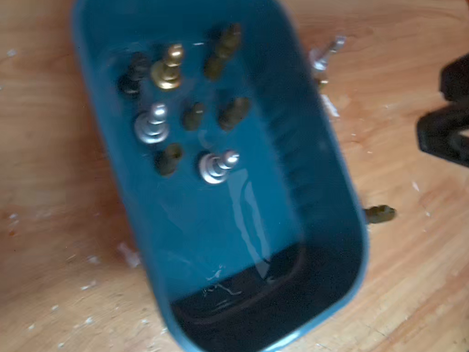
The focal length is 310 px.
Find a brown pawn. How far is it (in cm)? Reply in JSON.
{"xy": [231, 36], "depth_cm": 23.7}
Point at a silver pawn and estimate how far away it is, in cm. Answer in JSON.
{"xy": [216, 166], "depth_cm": 24.8}
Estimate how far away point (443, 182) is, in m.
0.390
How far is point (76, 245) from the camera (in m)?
0.215
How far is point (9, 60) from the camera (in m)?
0.221
